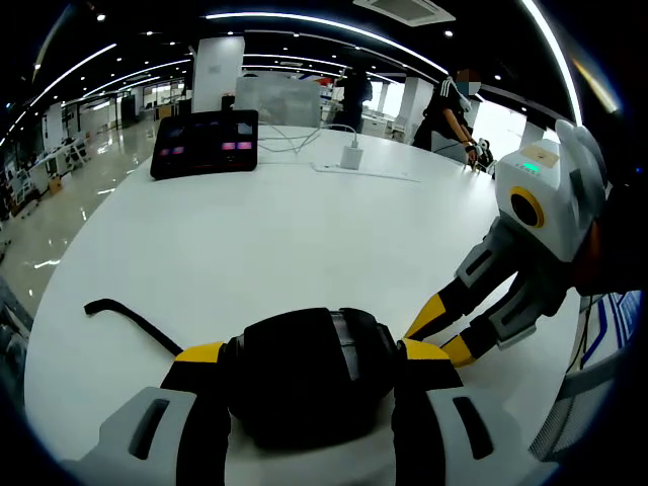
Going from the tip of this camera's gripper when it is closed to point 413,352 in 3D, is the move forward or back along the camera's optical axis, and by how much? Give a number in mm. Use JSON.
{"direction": "back", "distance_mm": 30}

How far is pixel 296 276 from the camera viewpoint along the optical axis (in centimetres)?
20.8

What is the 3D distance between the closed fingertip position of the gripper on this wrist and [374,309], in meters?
0.090

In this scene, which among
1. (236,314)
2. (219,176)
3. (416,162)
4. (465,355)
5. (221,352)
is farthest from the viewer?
(416,162)

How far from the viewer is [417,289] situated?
0.723 feet

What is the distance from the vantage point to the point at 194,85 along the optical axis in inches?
108.43

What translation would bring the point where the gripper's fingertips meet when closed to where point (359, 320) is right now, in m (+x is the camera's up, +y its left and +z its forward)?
(0.028, -0.014, -0.031)

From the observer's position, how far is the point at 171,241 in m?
0.213

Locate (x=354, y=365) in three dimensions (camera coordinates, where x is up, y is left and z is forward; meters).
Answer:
(-0.045, -0.014, 0.072)

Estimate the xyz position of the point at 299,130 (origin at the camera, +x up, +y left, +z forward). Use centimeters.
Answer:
(50.7, 8.5, 83.3)

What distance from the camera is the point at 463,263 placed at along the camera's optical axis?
14.5 centimetres

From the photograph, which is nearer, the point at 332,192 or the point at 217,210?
the point at 217,210

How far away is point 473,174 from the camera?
100.9cm

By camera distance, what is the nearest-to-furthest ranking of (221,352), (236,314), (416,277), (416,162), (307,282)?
(221,352)
(236,314)
(307,282)
(416,277)
(416,162)

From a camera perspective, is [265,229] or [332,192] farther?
[332,192]

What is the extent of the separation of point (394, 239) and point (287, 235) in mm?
148

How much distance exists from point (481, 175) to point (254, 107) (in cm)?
150.8

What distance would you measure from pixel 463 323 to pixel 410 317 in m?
0.073

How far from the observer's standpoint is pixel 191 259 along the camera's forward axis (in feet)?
0.652

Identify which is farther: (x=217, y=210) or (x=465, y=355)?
(x=217, y=210)

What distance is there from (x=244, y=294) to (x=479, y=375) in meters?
0.247

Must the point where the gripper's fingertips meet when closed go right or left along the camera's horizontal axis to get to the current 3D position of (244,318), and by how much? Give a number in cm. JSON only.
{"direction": "left", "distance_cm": 6.5}

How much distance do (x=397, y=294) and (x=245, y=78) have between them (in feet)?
3.686

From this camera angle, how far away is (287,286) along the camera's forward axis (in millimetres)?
198

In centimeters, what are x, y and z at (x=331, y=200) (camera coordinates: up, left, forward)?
(7.4, -2.1, 34.3)

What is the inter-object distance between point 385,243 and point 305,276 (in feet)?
0.416

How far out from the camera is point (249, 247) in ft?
0.749
